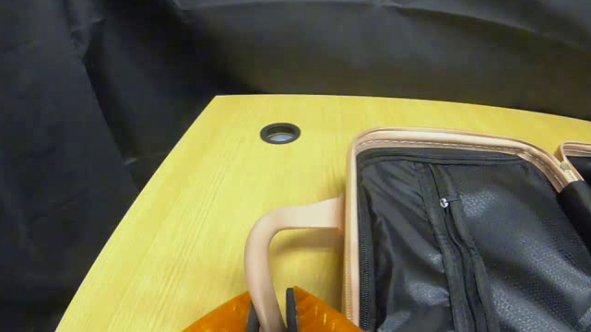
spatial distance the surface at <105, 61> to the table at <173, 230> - 37.4 cm
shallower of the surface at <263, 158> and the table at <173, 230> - the table at <173, 230>
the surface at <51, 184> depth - 34.3 cm
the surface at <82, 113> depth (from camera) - 35.5 cm
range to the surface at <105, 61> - 37.9 cm
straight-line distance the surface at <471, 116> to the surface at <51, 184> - 68.0 cm
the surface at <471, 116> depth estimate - 39.9 cm
